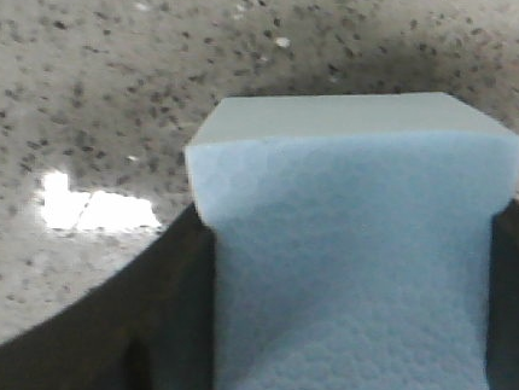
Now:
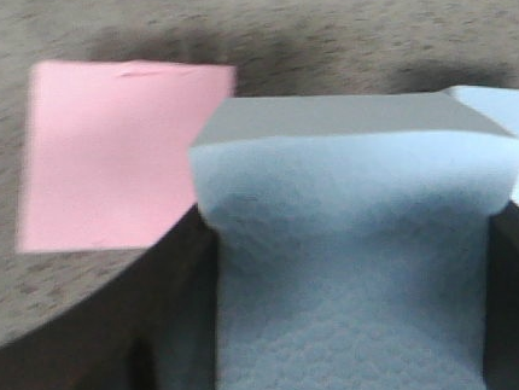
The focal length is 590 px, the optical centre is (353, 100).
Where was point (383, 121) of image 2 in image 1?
moved
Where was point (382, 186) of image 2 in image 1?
moved
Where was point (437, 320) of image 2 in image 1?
moved
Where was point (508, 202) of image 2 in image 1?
on the gripper
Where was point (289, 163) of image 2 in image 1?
moved
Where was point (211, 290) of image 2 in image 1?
on the gripper
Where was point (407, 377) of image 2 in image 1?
moved
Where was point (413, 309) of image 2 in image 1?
moved
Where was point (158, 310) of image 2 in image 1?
on the gripper
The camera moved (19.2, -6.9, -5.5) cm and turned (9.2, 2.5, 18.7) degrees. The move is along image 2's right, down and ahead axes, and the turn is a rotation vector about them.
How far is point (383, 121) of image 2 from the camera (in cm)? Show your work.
Same point in image 1: it moved, so can't triangulate
Depth ≈ 11.1 cm
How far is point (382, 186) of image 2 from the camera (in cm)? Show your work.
Same point in image 1: it moved, so can't triangulate
Depth ≈ 10.2 cm
